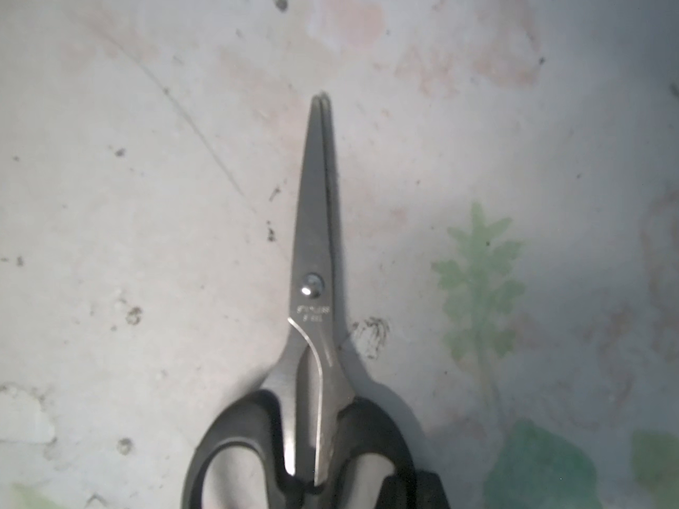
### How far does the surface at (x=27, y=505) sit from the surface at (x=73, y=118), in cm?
Approximately 10.5 cm.

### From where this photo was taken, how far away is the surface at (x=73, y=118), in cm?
Approximately 10.2 cm.

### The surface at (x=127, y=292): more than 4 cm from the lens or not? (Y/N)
Y.

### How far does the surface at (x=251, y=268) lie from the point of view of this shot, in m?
Approximately 0.096 m.

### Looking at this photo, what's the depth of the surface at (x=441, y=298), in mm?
Approximately 86 mm.

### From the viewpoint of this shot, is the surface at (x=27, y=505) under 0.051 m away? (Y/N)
N.

